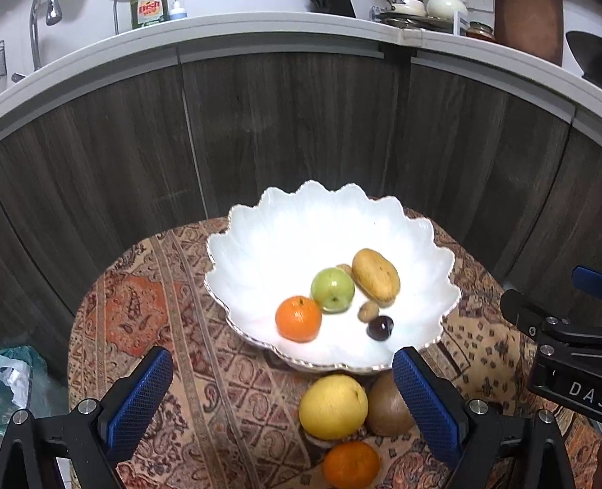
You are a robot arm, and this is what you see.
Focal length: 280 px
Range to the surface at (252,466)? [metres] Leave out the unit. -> 0.179
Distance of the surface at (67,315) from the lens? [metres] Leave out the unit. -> 0.473
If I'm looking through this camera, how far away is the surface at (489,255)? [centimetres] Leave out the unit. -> 43.9
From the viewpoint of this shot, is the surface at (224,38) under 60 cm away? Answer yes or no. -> yes
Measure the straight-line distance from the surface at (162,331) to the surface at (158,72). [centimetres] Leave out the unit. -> 37.9
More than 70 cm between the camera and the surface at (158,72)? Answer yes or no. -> no
